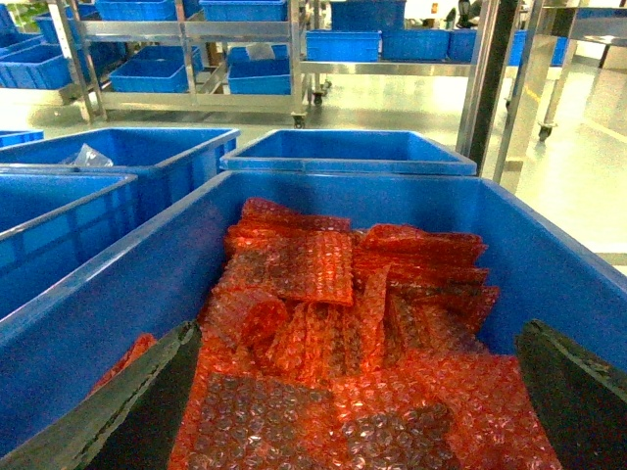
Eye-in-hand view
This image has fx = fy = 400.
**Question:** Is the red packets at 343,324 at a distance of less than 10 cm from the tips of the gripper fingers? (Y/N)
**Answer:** N

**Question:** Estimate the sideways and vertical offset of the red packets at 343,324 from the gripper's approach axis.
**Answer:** 0.9 cm to the right, 17.4 cm down

